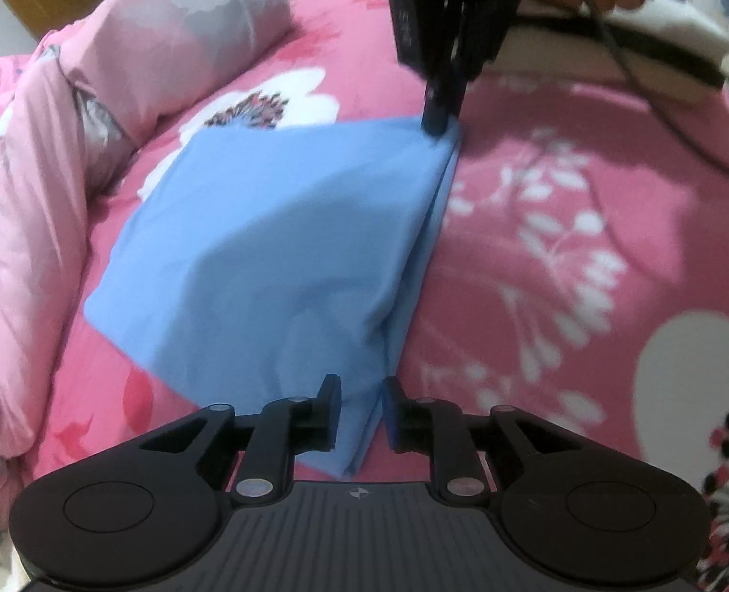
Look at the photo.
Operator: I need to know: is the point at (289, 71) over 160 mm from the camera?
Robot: yes
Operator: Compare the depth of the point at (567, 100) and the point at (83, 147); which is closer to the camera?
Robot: the point at (567, 100)
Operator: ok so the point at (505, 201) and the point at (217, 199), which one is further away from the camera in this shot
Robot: the point at (217, 199)
